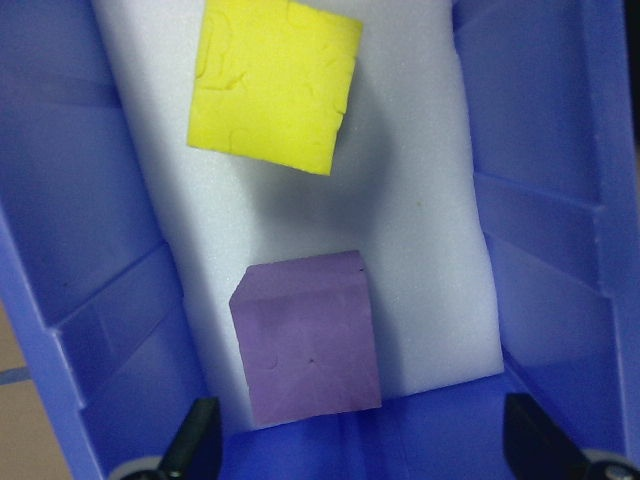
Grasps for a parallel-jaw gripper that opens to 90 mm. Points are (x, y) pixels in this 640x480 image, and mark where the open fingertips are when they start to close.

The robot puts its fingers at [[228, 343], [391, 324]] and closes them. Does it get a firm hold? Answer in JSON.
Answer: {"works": true}

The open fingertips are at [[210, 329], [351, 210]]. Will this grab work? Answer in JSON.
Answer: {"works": false, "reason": "slips"}

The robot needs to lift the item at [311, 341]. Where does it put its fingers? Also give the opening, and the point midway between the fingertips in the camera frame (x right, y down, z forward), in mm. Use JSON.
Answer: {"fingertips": [[228, 341], [390, 317]], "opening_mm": 80, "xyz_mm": [-7, 44, 228]}

